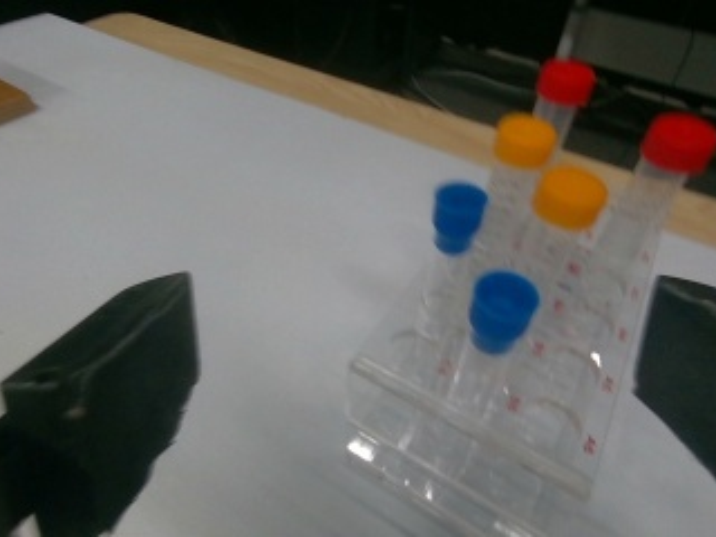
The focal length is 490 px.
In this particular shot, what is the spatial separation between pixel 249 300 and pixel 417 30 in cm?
160.5

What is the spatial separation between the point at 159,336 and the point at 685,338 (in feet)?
0.269

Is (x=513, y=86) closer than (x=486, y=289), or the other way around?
(x=486, y=289)

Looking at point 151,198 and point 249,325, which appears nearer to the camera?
point 249,325

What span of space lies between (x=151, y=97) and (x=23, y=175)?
0.432ft

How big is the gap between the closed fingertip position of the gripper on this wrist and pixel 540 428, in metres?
0.071

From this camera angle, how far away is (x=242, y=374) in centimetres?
23.5

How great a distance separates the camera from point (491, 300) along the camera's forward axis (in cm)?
12.4

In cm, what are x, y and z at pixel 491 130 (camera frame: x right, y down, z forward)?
(12.3, -12.7, 44.7)

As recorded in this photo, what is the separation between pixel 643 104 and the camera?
1759 mm

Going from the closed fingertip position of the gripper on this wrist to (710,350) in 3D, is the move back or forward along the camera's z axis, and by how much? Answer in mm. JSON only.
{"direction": "back", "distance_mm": 40}

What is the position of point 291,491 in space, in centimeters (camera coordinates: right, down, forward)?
(-2.7, 9.0, 19.7)

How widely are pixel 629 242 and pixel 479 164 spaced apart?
0.228m

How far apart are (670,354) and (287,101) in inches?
15.79

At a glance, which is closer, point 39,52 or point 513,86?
point 39,52

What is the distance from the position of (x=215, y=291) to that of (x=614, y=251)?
19.9cm

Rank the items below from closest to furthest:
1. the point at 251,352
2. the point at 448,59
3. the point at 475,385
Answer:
the point at 475,385 < the point at 251,352 < the point at 448,59

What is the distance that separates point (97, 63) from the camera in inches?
18.44

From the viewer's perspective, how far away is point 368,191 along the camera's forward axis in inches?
13.43

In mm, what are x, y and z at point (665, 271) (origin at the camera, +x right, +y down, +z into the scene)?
(190, 2, 296)

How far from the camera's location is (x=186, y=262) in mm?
285

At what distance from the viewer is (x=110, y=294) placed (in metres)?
0.267

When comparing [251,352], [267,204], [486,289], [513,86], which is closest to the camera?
[486,289]

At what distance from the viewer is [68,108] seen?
407mm

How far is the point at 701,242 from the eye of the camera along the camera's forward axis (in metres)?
0.345

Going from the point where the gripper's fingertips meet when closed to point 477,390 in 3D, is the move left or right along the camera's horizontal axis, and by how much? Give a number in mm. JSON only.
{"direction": "right", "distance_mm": 28}

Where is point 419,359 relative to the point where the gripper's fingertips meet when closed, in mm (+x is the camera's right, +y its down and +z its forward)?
(10, 24, 51)
